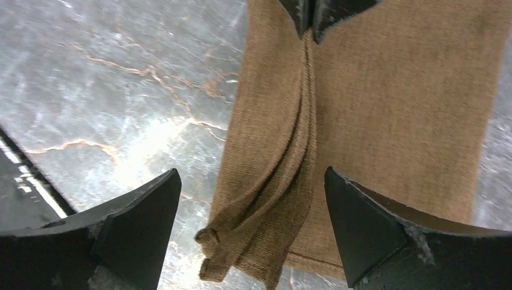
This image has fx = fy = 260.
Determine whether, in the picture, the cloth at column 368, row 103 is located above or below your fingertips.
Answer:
The cloth at column 368, row 103 appears above the fingertips in the picture.
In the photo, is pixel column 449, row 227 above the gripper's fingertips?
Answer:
No.
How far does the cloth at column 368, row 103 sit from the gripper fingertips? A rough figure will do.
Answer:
The gap is 10 cm.
